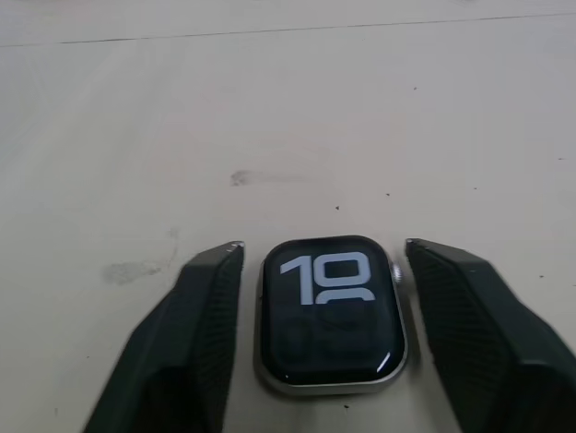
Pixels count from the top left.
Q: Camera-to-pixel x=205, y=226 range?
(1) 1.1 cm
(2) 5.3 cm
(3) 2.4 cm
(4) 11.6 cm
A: 4
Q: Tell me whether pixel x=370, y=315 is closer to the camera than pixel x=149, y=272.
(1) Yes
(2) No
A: 1
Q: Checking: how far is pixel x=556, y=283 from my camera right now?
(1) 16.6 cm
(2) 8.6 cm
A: 2
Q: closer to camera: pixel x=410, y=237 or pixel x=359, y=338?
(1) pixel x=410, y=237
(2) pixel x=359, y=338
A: 2
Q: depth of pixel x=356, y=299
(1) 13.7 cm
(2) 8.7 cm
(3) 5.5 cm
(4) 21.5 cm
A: 2
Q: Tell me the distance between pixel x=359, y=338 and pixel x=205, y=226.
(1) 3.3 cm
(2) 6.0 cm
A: 2
